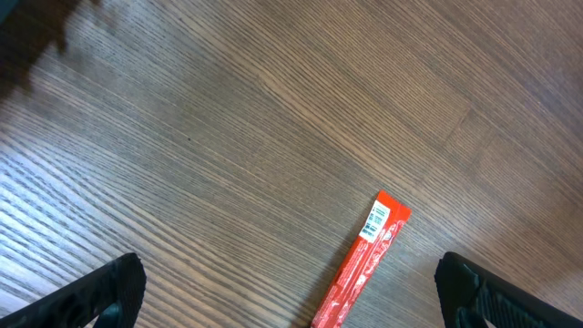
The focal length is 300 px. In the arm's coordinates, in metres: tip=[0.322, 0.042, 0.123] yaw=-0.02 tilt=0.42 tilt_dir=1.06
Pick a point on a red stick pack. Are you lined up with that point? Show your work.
Red stick pack: pixel (389, 213)
Where the gripper would land: (255, 191)
Offset right in the image ≈ 0.113 m
Offset up in the image ≈ -0.021 m
Image right, in the arm's axes = (cos(yaw), sin(yaw)) = (cos(-0.02), sin(-0.02)) = (1.000, -0.020)
Image up, in the arm's axes = (-sin(yaw), cos(yaw)) = (0.020, 1.000)
Move = offset right × image right + offset up × image up = 0.113 × (1.000, -0.020) + (-0.021) × (0.020, 1.000) = (0.113, -0.023) m
New position = tip + move = (0.322, 0.042) + (0.113, -0.023) = (0.435, 0.019) m
Distance to move = √(0.113² + (-0.023)²) = 0.115 m
Lined up (within 0.02 m)? 0.115 ≥ 0.02, so no
